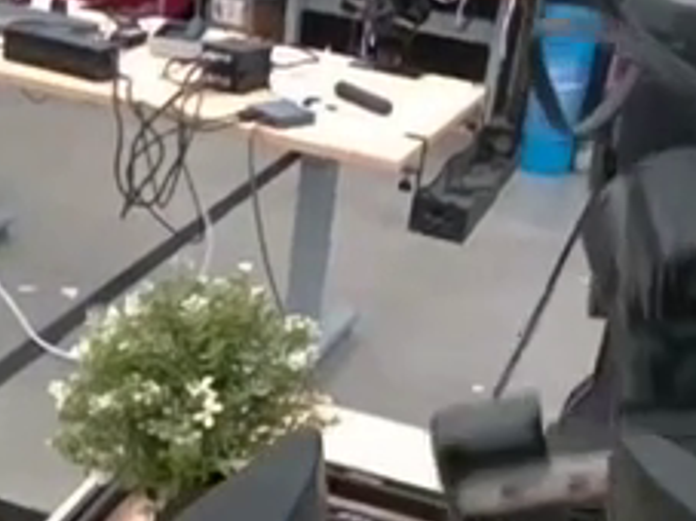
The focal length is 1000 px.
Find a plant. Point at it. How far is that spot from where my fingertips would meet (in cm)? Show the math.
Where the fingertips would meet: pixel (474, 482), depth ≈ 11.0 cm
Plant: pixel (185, 390), depth ≈ 66.7 cm
Forward = object depth - fingertip depth = 66.7 - 11.0 = 55.7 cm
Right of the fingertips ≈ -14.2 cm
Down from the fingertips ≈ 3.6 cm
Straight-line distance = sqrt(forward^2 + right^2 + down^2) = sqrt(55.7^2 + (-14.2)^2 + 3.6^2) = 57.6 cm
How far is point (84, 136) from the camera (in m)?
4.10
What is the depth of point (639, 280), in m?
0.31
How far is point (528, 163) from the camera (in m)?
4.66
